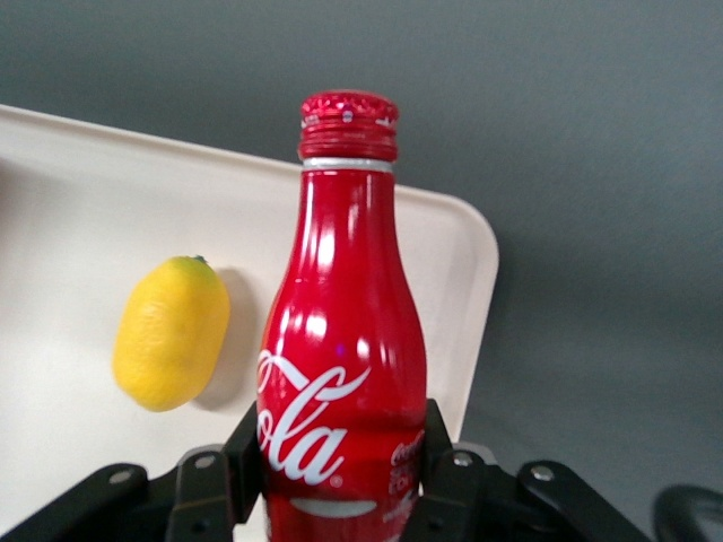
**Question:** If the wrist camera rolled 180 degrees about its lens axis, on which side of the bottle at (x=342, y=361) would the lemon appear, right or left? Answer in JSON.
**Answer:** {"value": "right"}

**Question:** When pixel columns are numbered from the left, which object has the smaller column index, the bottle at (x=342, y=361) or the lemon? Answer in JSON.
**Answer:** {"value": "the lemon"}

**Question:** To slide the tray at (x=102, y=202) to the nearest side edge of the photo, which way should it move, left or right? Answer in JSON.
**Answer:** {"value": "left"}

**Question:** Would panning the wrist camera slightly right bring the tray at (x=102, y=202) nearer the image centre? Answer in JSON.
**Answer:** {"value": "no"}

